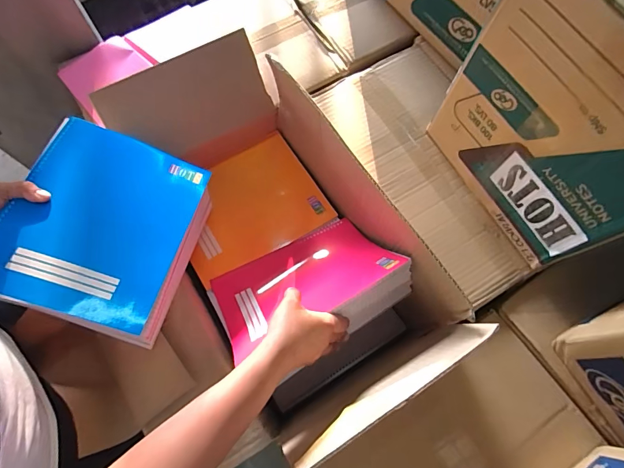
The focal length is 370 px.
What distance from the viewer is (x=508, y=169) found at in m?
0.52

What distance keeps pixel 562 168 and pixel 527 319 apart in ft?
0.76

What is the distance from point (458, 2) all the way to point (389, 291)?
1.499ft

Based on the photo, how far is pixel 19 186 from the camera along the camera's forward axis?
0.42 meters

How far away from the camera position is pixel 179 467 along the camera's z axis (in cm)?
29.6

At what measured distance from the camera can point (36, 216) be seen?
42.1 centimetres

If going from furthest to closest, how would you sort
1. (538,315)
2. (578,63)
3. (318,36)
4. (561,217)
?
(318,36) > (538,315) > (561,217) > (578,63)

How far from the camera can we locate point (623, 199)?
0.40 meters

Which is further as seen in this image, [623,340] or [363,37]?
[363,37]

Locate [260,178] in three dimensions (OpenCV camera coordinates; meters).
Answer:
(-0.094, -0.100, 0.663)

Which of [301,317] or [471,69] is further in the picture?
[471,69]

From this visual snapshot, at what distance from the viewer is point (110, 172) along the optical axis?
477 millimetres

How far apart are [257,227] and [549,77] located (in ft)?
1.44

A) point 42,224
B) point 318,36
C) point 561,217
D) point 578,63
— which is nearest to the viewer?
point 578,63

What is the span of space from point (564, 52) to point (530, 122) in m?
0.09

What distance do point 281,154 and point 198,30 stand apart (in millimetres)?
314

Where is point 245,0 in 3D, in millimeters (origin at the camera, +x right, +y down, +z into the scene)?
(-132, -455, 730)

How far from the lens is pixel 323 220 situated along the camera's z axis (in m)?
0.64

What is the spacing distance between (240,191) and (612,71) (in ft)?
1.65

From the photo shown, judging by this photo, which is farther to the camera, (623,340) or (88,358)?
(88,358)

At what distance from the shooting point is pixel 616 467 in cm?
42.7

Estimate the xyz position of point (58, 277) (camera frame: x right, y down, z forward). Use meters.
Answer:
(-0.278, 0.047, 0.395)

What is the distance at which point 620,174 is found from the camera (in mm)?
385
